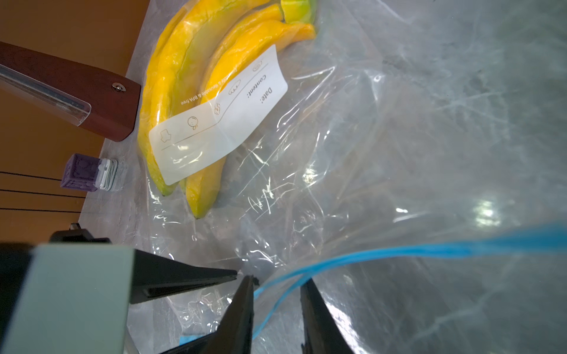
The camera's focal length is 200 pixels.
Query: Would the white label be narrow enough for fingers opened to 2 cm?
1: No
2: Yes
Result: 1
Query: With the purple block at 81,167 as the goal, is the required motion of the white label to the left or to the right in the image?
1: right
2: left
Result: 2
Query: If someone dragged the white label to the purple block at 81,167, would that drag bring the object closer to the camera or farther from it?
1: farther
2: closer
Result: 1
